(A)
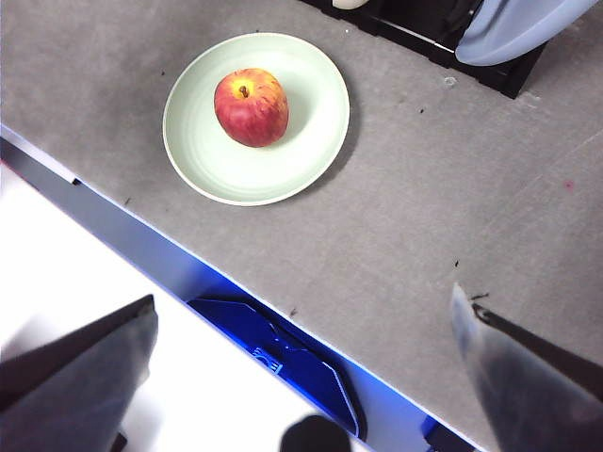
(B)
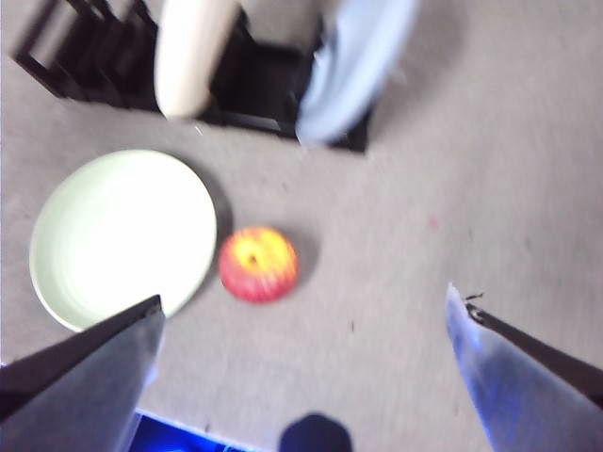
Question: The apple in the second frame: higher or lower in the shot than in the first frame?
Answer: lower

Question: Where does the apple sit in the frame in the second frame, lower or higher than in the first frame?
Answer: lower

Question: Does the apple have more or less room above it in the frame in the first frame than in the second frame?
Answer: less

